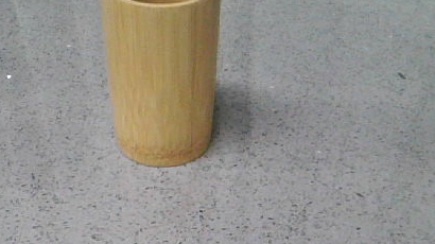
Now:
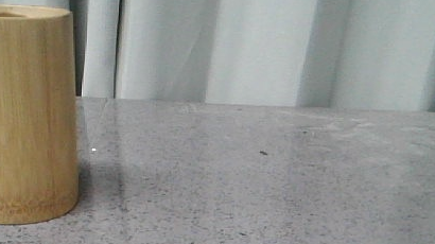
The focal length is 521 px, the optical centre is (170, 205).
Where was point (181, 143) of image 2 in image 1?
[316, 57]
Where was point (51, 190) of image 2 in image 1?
[190, 141]
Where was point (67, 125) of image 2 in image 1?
[208, 86]
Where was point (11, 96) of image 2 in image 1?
[162, 70]
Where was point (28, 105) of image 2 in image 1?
[176, 77]
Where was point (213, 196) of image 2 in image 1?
[338, 141]
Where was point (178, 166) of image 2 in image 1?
[309, 92]
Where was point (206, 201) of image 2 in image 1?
[330, 146]
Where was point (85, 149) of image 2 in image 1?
[219, 62]
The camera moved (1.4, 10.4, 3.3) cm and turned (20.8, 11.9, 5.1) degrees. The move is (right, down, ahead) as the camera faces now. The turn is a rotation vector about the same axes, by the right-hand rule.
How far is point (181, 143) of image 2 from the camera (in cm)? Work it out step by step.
Same point in image 1: (316, 57)
Lens distortion: small
With the camera's turn undone = (316, 57) rotated by (-20.8, -11.9, -5.1) degrees = (196, 245)
Shift in y = 245 - 143 = 102 px
Pixels from centre = 245 - 205 = 40 px
Depth = (focal length * move down - pixels from centre * move ahead) / shift = (521 * 10.4 - 40 * 3.3) / 102 = (5418.4 - 132) / 102 = 5286.4 / 102 = 51.8 cm
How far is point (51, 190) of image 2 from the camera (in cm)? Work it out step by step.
Same point in image 1: (190, 141)
Lens distortion: small
With the camera's turn undone = (190, 141) rotated by (-20.8, -11.9, -5.1) degrees = (82, 337)
Shift in y = 337 - 190 = 147 px
Pixels from centre = 337 - 205 = 132 px
Depth = (focal length * move down - pixels from centre * move ahead) / shift = (521 * 10.4 - 132 * 3.3) / 147 = (5418.4 - 435.6) / 147 = 4982.8 / 147 = 33.9 cm
